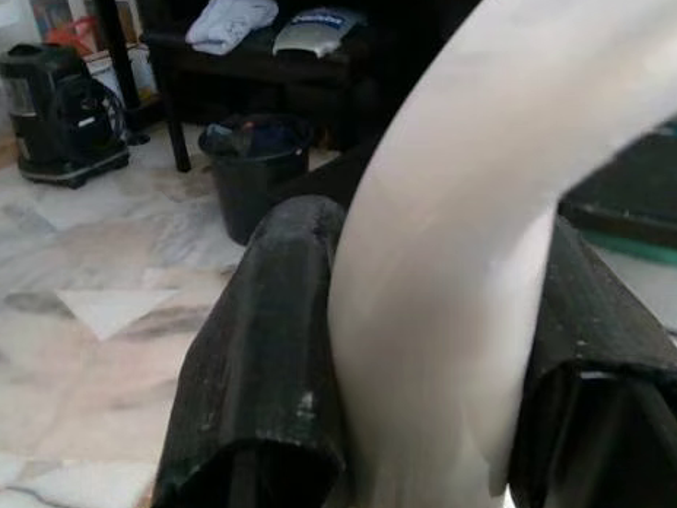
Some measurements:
The front-to-back separation from the spot at (454, 497) back to the spot at (6, 434) is 99 centimeters.
In camera coordinates, the spot at (436, 140) has a depth of 8 centimeters.
The spot at (425, 460) appears at a camera distance of 7 centimeters.
From the viewpoint of this photo, the spot at (515, 409) is 6 centimeters away.
